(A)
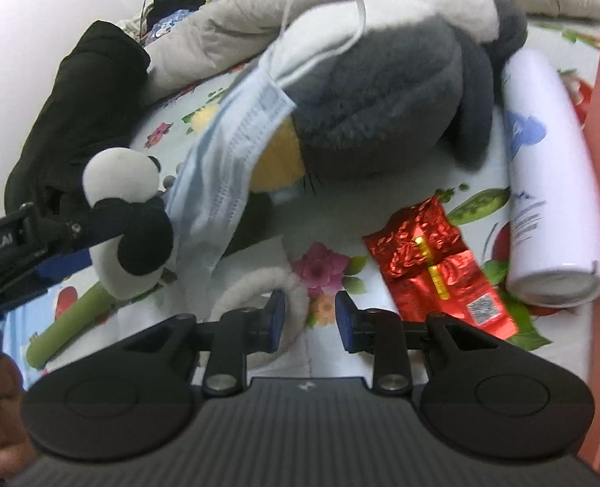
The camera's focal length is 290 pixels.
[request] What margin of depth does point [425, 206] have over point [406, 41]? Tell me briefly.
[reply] Approximately 4.4 cm.
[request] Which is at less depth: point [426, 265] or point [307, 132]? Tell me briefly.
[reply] That's point [307, 132].
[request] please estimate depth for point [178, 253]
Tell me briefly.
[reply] I'd say 18.8 cm.
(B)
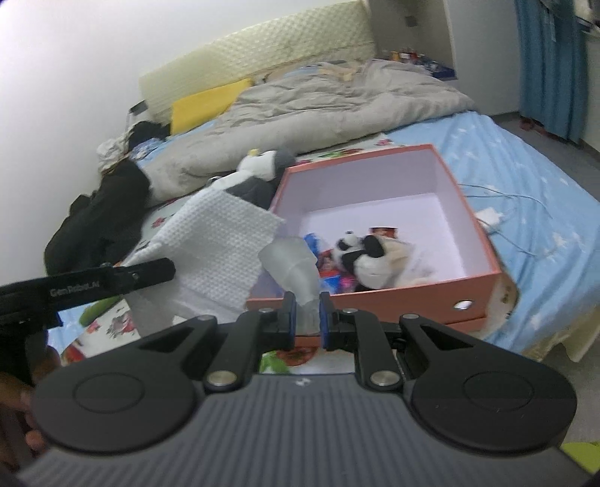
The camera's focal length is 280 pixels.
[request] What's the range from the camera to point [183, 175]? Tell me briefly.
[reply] Close to 88.6 cm.
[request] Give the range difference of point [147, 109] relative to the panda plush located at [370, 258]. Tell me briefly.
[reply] Around 149.6 cm deeper.
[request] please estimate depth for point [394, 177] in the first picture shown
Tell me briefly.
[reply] Depth: 20.5 cm.
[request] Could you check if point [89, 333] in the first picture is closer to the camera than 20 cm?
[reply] No
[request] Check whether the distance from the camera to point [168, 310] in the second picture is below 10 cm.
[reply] No
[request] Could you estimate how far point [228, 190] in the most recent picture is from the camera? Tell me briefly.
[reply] About 59.8 cm.
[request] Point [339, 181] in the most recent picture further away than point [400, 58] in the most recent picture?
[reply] No
